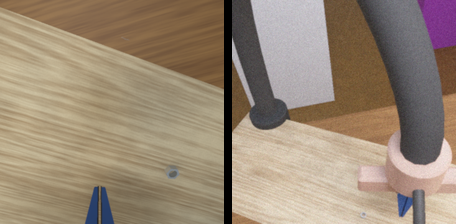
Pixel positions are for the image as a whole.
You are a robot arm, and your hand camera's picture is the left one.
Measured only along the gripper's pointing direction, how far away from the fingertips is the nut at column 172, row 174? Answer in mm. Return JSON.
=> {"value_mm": 39}
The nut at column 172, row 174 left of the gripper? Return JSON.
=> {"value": false}
